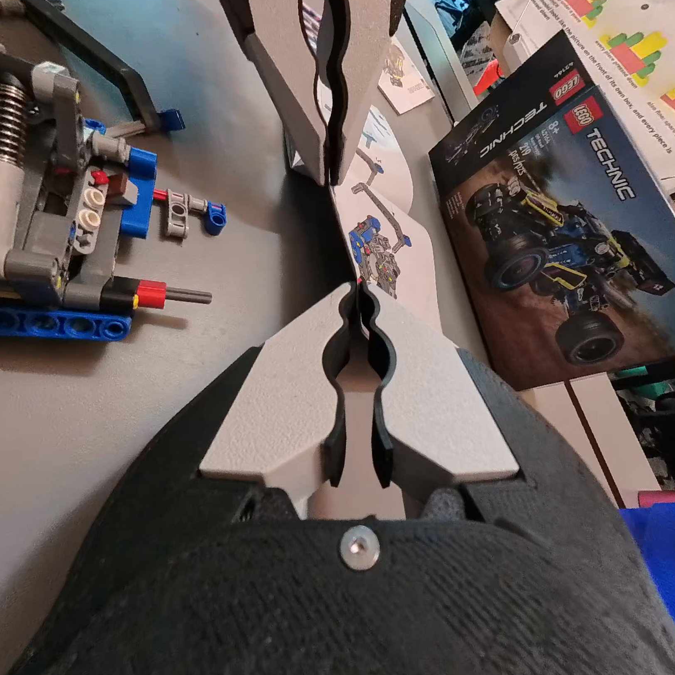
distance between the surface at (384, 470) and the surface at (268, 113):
228 millimetres
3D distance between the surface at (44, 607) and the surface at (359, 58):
209 millimetres
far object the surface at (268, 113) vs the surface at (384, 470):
the surface at (268, 113)
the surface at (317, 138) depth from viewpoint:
146 millimetres
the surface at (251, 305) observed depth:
161 millimetres
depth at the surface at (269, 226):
183 millimetres
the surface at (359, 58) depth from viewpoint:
134 millimetres
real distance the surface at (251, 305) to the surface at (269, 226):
51 millimetres
